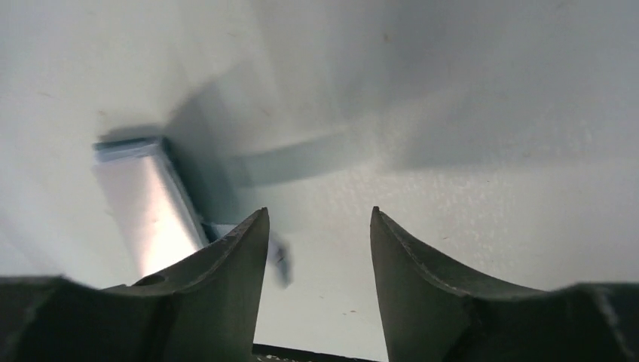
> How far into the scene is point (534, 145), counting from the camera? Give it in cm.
Around 13 cm.
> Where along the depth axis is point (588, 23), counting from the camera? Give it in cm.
About 11 cm from the camera.
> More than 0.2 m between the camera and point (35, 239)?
yep
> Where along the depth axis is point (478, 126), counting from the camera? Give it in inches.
5 in, roughly.
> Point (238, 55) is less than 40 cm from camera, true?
yep
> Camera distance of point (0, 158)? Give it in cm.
35 cm, roughly.
